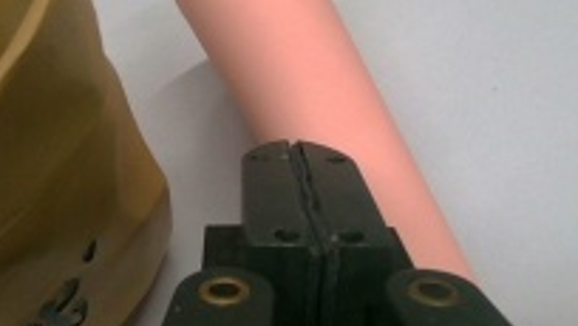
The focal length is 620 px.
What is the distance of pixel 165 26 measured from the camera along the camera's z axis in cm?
15.9

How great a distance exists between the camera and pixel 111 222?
0.301ft

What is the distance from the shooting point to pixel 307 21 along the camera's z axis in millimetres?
107

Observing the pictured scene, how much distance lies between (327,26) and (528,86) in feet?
0.220

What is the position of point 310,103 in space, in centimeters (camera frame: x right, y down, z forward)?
(0.3, -1.0, 10.2)

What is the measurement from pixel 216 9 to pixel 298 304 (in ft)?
0.195

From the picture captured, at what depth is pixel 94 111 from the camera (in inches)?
2.99

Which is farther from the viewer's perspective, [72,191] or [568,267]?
[568,267]

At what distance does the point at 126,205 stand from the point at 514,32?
11.2cm

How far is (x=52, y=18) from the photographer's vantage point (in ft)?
0.204

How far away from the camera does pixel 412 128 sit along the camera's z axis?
0.146 metres

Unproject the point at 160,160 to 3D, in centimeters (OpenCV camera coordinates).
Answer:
(-3.0, -0.1, 14.1)

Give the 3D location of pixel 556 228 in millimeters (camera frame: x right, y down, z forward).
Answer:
(56, 14, 136)

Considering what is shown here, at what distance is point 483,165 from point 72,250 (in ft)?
0.310

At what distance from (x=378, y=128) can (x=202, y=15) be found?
1.52 inches

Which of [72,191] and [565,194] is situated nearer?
[72,191]

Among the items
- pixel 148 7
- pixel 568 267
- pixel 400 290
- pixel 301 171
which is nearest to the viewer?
pixel 400 290

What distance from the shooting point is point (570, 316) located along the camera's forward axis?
0.416ft

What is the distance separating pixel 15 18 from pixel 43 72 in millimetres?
47

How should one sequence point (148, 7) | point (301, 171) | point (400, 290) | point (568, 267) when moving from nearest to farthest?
point (400, 290) < point (301, 171) < point (568, 267) < point (148, 7)

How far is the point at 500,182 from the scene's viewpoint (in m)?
0.140

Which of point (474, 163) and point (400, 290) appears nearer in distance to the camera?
point (400, 290)

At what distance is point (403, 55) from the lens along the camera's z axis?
15.7cm
